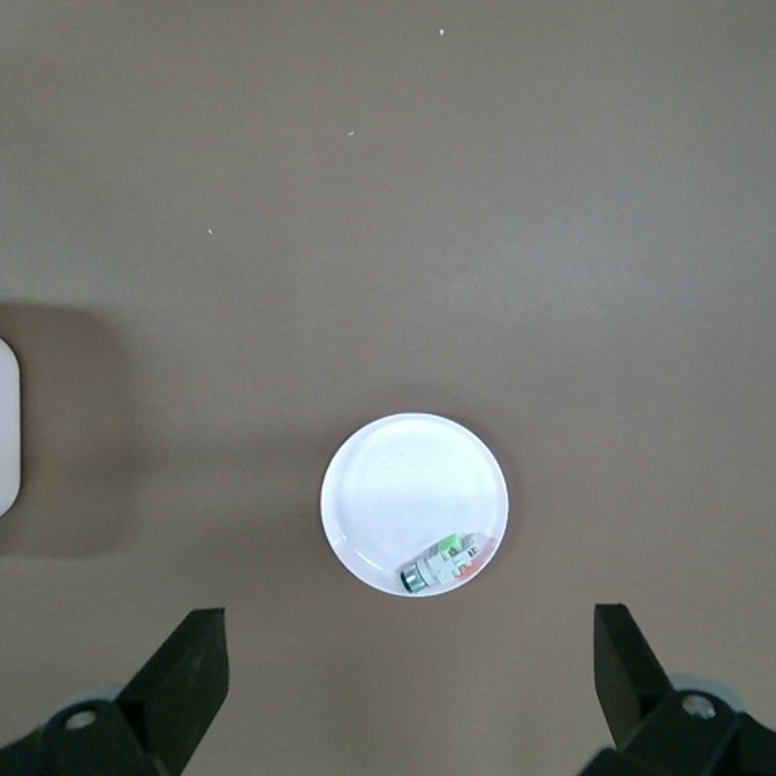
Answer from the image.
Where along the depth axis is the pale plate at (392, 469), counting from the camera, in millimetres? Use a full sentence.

In this image, the depth of the pale plate at (392, 469) is roughly 624 millimetres.

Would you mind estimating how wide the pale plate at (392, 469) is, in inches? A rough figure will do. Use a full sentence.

The estimated width of the pale plate at (392, 469) is 7 inches.

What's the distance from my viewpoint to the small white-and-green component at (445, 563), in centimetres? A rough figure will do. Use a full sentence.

The small white-and-green component at (445, 563) appears at a camera distance of 60 centimetres.

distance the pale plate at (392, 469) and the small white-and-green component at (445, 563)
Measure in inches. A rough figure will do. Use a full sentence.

A string stretched from the pale plate at (392, 469) to the small white-and-green component at (445, 563) would measure 4 inches.

